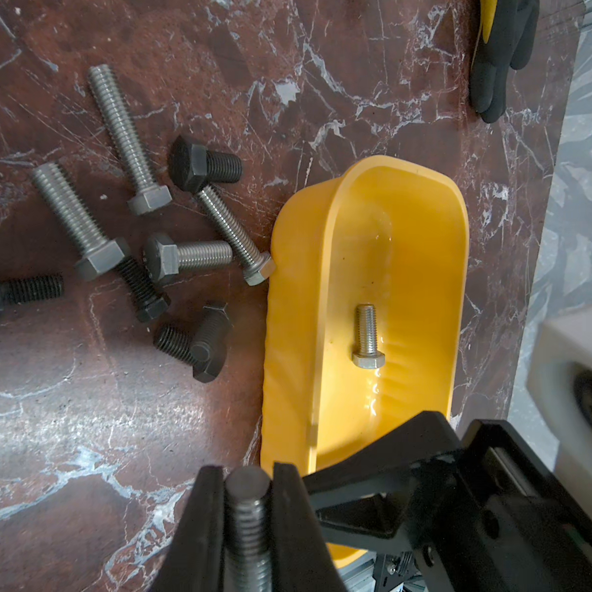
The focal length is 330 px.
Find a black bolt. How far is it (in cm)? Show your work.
Location: (199, 165)
Edges: (169, 157), (236, 182)
Size in the image = √((236 - 169)² + (182 - 157)²) = 72 px
Real size ≈ 4.0 cm
Depth = focal length × real size / size in the image = 330 × 4.0 / 72 = 18.3 cm
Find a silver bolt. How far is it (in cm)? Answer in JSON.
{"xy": [258, 266], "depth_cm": 20.8}
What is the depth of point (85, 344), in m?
0.17
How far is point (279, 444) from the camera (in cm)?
21.8
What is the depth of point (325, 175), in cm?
25.6
